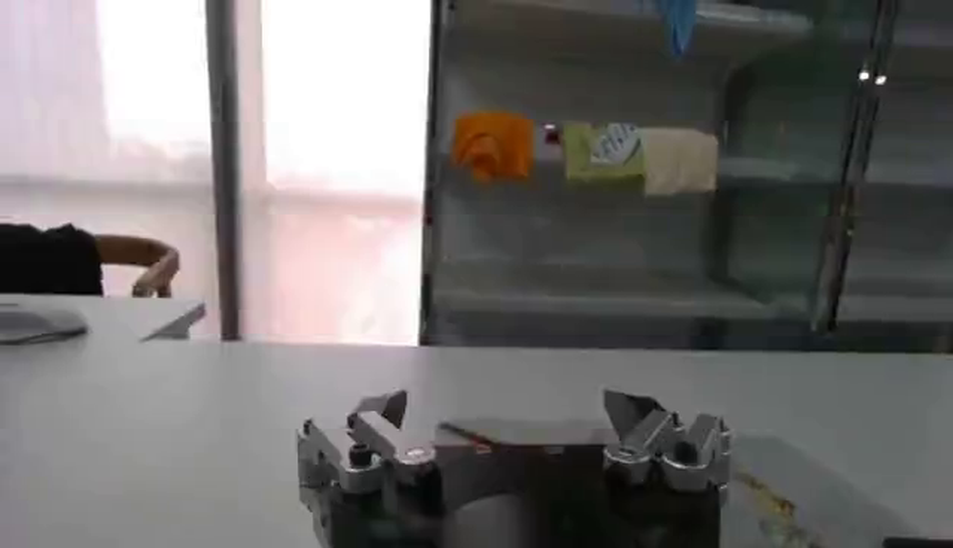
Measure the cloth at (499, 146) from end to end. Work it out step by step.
True size ≈ 18.2 cm
Opposite edges: (453, 146), (532, 146)
Apparent size = 532 - 453 = 79 px
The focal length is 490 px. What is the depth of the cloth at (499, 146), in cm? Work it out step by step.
Depth = focal length × true size / apparent size = 490 × 18.2 / 79 = 112.9 cm
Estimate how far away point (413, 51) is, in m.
1.59
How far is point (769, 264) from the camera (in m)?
1.35
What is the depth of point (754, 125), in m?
1.42
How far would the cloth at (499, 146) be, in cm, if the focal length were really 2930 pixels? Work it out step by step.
Depth = focal length × true size / apparent size = 2930 × 18.2 / 79 = 675.0 cm
